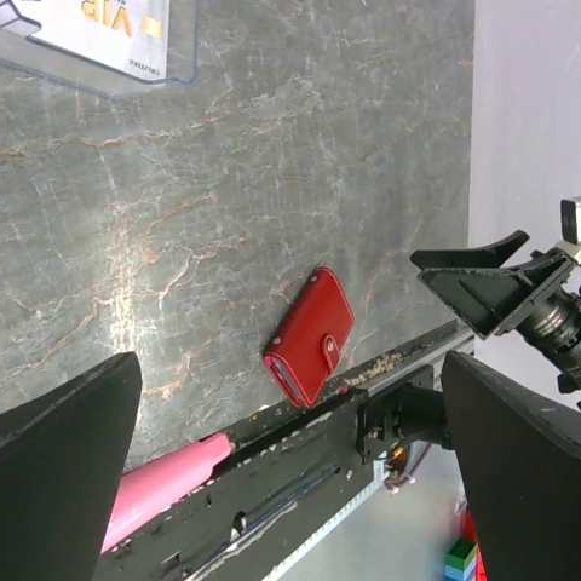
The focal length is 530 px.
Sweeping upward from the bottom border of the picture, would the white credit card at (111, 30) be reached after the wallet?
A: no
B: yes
B
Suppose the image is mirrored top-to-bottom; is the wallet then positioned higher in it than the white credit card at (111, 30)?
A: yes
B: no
A
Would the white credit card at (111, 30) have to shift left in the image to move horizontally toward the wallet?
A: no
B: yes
A
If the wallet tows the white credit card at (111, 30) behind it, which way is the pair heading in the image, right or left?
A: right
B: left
A
